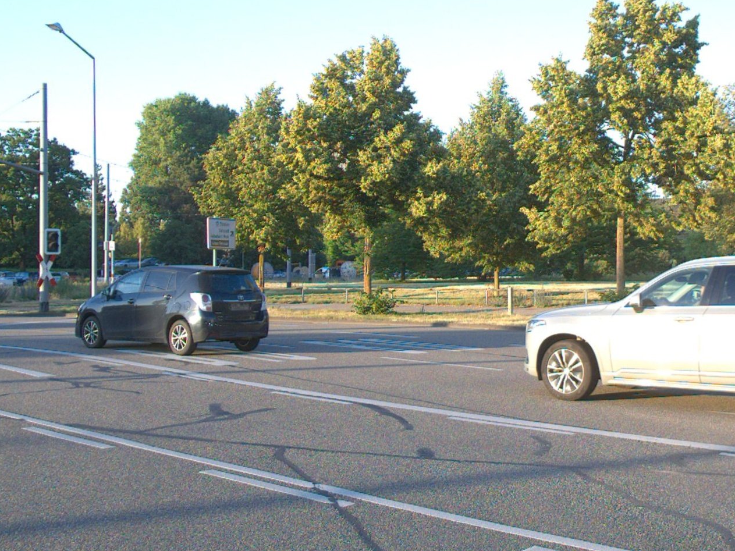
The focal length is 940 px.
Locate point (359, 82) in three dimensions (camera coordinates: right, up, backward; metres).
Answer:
(-0.28, 6.38, -32.63)

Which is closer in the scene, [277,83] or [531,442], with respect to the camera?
[531,442]

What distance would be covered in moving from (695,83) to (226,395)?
17.7 metres

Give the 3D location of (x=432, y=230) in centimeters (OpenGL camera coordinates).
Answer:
(240, 157, -3433)

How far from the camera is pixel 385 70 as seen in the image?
33.1 m

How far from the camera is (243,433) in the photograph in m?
8.99

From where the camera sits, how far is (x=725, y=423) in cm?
953

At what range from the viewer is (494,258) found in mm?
38840

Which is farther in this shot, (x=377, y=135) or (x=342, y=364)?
(x=377, y=135)

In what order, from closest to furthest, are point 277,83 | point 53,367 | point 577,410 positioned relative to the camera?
point 577,410
point 53,367
point 277,83

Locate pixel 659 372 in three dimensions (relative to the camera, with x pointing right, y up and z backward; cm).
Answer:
(339, -108, -1075)

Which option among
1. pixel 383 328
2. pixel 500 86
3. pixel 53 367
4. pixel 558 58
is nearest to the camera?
pixel 53 367

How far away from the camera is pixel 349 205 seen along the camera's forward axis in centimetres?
3381

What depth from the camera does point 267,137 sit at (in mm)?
44212

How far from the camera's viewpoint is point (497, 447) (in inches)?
325

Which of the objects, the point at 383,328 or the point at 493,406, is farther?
the point at 383,328

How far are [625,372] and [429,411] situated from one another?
2.46 metres

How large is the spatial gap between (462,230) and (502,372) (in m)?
19.7

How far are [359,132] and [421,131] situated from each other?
265 centimetres

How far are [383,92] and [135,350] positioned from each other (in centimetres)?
1626

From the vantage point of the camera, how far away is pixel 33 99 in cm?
3837

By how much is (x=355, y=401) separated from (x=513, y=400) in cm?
194

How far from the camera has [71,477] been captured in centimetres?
710
